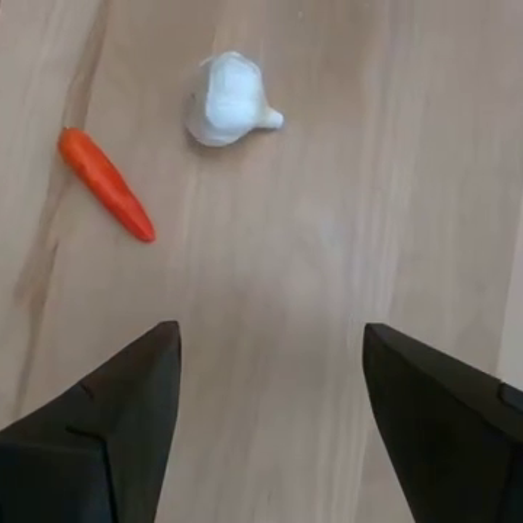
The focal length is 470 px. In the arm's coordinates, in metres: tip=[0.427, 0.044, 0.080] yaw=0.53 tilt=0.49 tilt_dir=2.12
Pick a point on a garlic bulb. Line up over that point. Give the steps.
Garlic bulb: at (231, 111)
Going straight down, the gripper lands at: (258, 335)
Gap right in the picture ≈ -0.011 m
Gap up in the picture ≈ 0.080 m
Picture right, in the arm's axes = (cos(yaw), sin(yaw)) = (cos(0.53), sin(0.53)) = (0.863, 0.506)
Picture up, in the arm's axes = (-sin(yaw), cos(yaw)) = (-0.506, 0.863)
Move = gap right × picture right + gap up × picture up = -0.011 × (0.863, 0.506) + 0.080 × (-0.506, 0.863) = (-0.050, 0.063) m
Goal = tip + move = (0.427, 0.044) + (-0.050, 0.063) = (0.377, 0.107) m
Length of the move = √((-0.050)² + 0.063²) = 0.080 m
Already lined up (within 0.02 m)? 0.080 ≥ 0.02, so no
